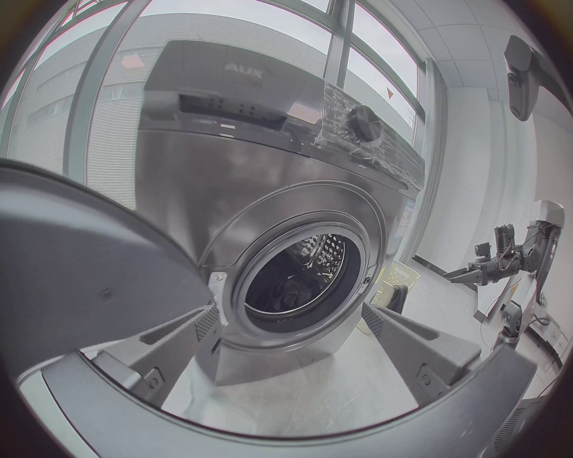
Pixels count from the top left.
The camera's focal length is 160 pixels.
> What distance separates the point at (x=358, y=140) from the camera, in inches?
8.0 in.
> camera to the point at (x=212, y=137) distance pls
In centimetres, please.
14.3 cm.
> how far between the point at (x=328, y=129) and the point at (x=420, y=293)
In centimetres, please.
177.0 cm.
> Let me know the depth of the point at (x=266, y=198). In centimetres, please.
19.8 cm.
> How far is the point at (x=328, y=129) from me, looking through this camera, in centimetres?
18.0 cm.
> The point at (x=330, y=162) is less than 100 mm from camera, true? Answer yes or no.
No.
